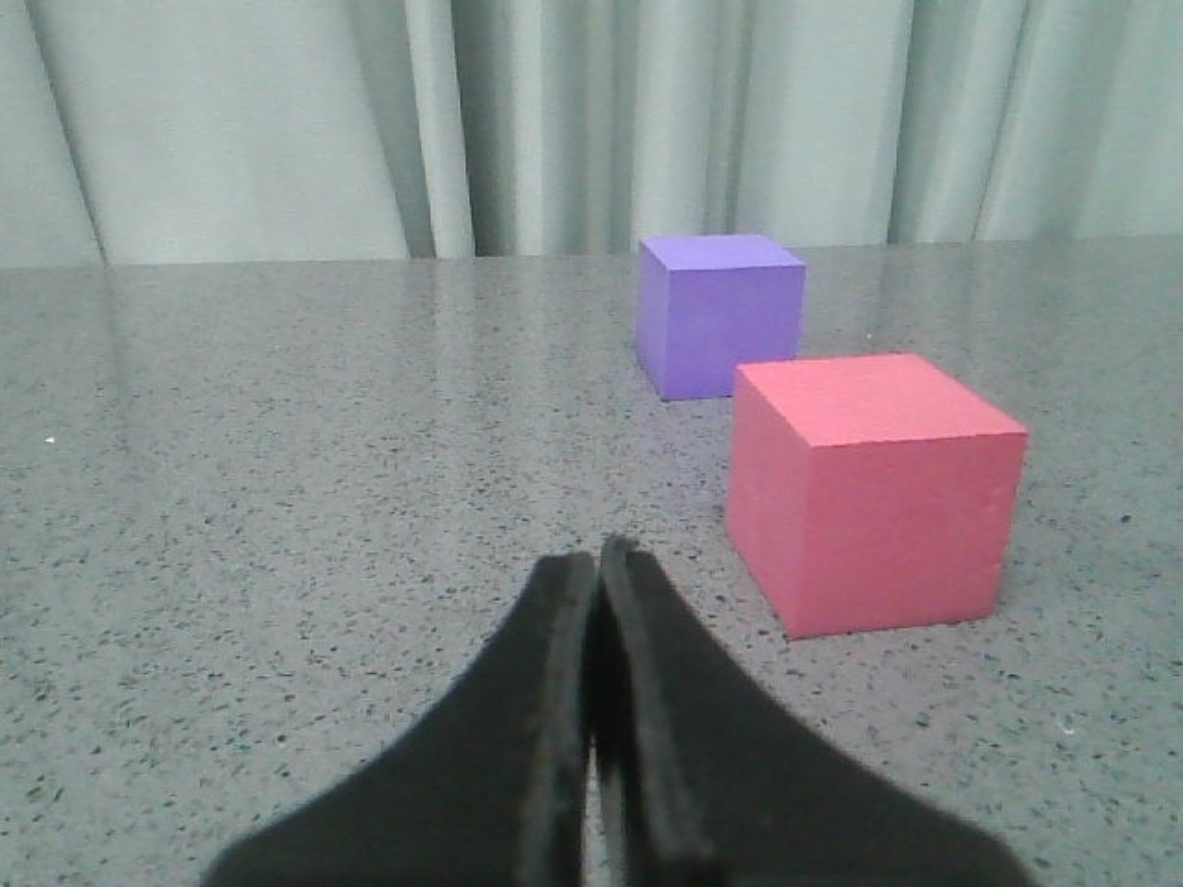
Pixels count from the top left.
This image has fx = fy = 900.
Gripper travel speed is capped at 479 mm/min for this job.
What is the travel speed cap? The travel speed is capped at 479 mm/min.
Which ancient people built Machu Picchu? The Inca built Machu Picchu in the 15th century.
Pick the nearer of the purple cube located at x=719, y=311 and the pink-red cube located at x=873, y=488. The pink-red cube.
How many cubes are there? Two cubes.
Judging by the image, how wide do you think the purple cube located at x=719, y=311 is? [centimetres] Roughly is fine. 8 cm.
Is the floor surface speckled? Yes, with dark specks.
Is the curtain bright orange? No, it's pale grey-green.
